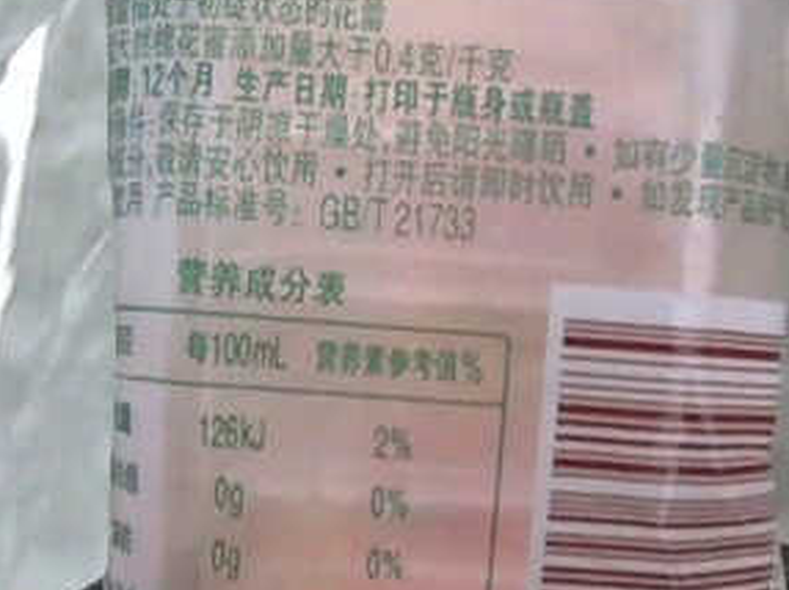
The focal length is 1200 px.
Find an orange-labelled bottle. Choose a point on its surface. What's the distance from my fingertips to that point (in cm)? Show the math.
Where the fingertips would meet: pixel (477, 570), depth ≈ 14.9 cm
Orange-labelled bottle: pixel (437, 315), depth ≈ 8.7 cm
Ahead = object depth - fingertip depth = 8.7 - 14.9 = -6.2 cm
Right of the fingertips ≈ -0.1 cm
Down from the fingertips ≈ -2.6 cm
Total distance = √(ahead² + right² + down²) = √((-6.2)² + (-0.1)² + (-2.6)²) = 6.7 cm
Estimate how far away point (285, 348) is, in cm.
8.6
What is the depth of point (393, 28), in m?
0.086
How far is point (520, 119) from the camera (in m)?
0.087
